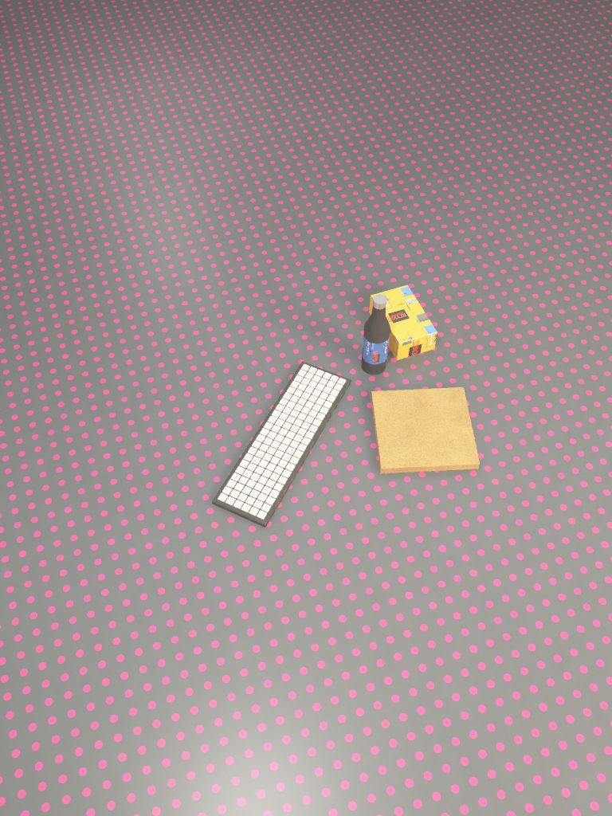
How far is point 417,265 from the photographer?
223.5cm

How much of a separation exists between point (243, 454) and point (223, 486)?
91 millimetres

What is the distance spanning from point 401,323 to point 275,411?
381 millimetres

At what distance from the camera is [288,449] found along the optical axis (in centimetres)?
187.0

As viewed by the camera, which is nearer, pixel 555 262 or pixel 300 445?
pixel 300 445

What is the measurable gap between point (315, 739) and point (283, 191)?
151.9 cm

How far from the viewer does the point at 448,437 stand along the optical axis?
1.882 m

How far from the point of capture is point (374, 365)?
1986 millimetres

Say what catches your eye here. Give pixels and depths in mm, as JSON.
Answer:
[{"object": "keyboard", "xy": [281, 445], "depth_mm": 1877}, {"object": "bottle", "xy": [376, 338], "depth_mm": 1907}]

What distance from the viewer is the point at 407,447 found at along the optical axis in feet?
6.121

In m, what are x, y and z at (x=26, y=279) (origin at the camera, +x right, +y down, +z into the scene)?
(-0.736, -0.339, 2.210)

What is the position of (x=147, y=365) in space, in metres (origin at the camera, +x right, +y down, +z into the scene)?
(-0.386, -0.104, 2.036)

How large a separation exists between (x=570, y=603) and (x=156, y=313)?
1199 mm

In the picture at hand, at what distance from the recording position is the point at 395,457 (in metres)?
1.851

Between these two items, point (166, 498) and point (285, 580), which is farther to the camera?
point (166, 498)

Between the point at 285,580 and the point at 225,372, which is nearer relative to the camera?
the point at 285,580

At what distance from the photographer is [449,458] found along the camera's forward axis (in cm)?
184.8

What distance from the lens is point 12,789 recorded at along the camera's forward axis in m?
1.470
